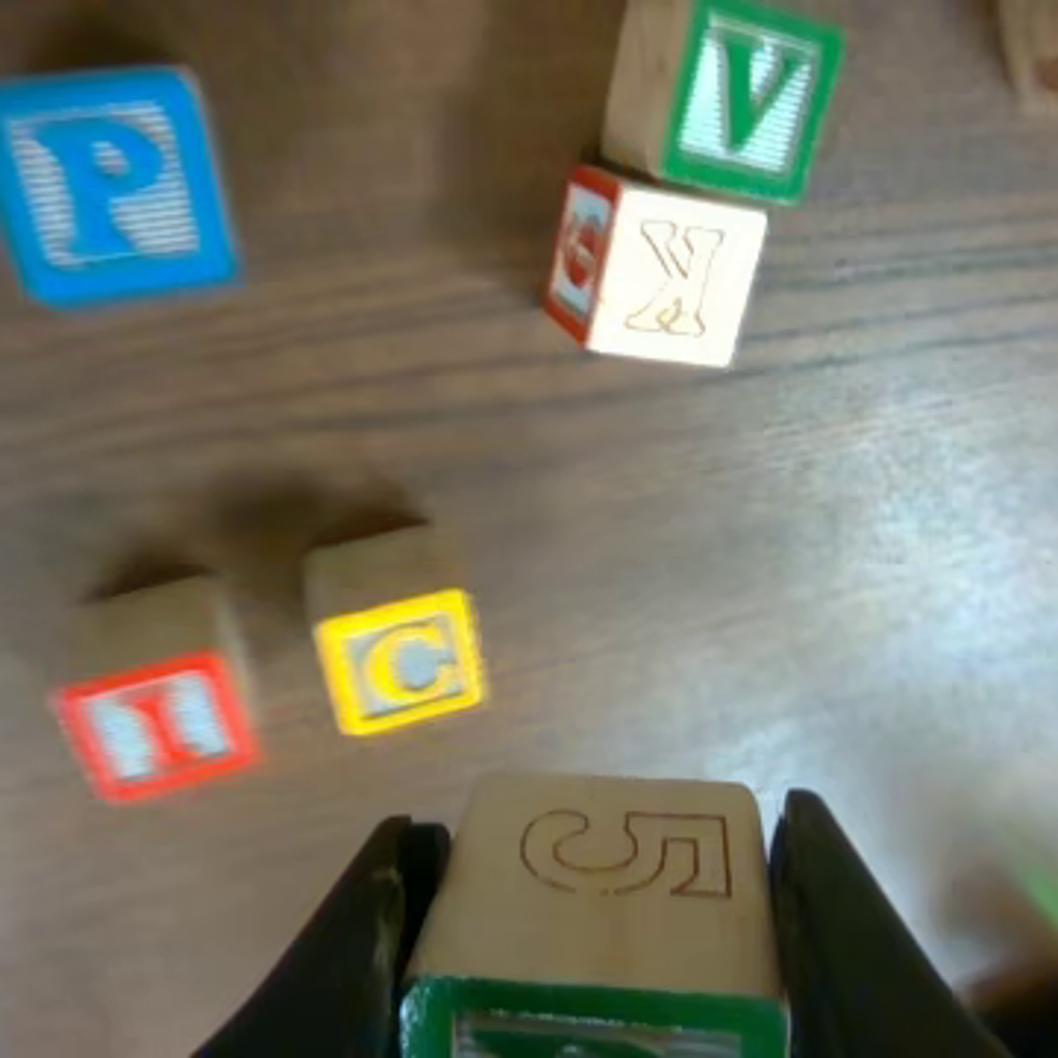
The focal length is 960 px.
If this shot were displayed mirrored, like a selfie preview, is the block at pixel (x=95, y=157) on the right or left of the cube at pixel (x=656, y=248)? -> right
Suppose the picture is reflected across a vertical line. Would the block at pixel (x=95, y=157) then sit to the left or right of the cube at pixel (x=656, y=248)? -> right
